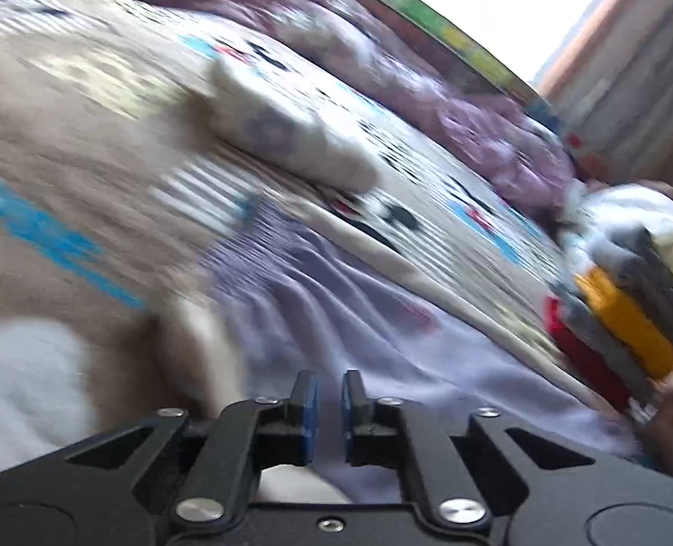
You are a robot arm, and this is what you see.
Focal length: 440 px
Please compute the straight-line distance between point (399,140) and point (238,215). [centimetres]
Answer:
Around 79.1 centimeters.
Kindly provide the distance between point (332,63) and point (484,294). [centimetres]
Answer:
About 104.6 centimeters, straight-line.
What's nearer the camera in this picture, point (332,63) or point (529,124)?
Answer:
Point (332,63) is closest.
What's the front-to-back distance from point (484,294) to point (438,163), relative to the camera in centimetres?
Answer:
Roughly 58.2 centimeters.
